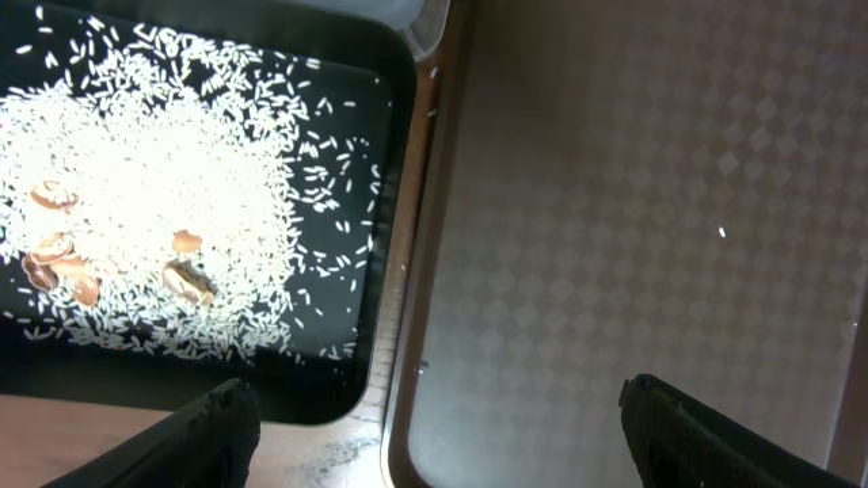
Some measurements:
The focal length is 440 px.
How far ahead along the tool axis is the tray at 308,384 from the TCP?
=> 108 millimeters
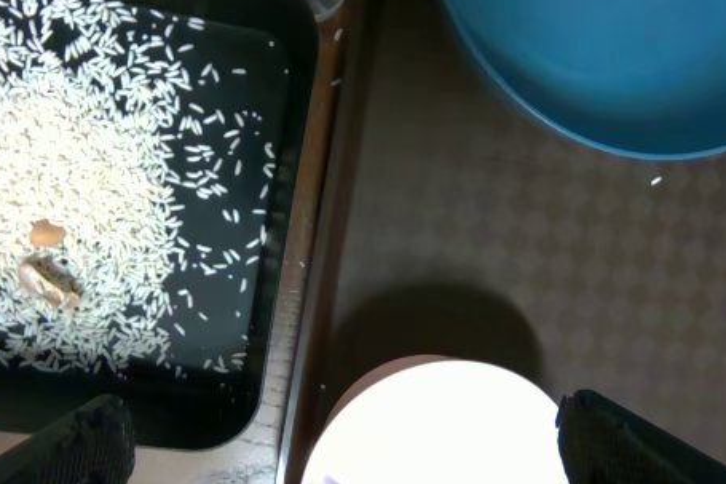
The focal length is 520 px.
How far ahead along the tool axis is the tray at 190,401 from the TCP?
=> 108 millimeters
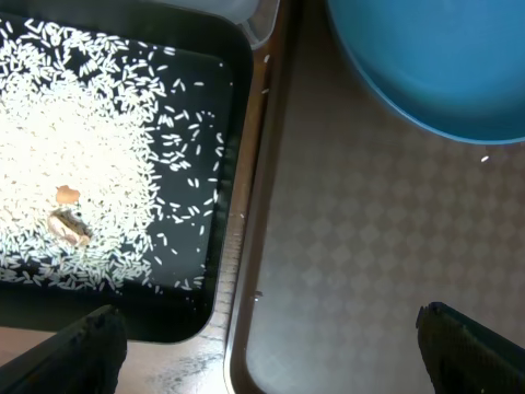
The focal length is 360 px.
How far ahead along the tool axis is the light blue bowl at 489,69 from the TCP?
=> 196 millimeters
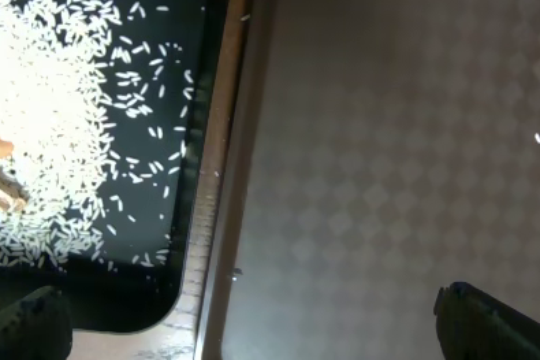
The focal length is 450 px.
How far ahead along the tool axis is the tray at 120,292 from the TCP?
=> 108 millimeters
